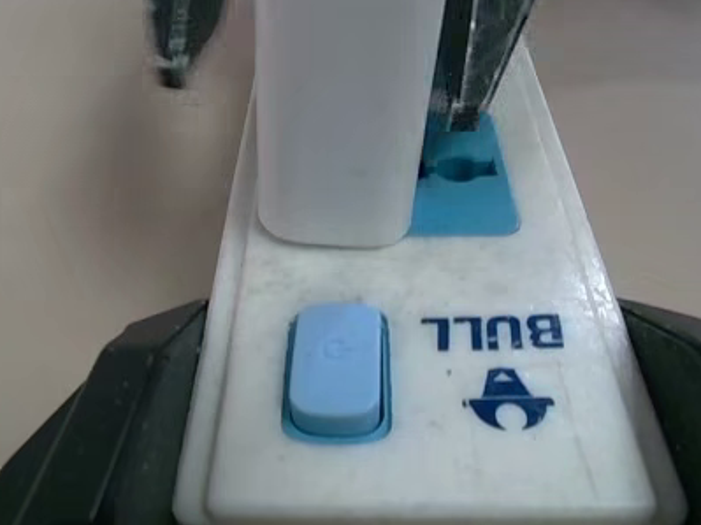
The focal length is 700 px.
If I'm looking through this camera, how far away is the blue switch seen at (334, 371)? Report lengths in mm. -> The depth is 84 millimeters.
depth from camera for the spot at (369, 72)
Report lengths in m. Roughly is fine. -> About 0.08 meters.
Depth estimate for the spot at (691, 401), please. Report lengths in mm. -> The camera is 77 millimeters from the spot at (691, 401).
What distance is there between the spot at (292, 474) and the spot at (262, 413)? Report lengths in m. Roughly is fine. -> About 0.01 meters apart.
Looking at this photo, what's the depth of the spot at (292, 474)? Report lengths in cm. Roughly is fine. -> About 8 centimeters.
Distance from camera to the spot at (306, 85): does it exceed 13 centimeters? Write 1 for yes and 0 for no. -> 0
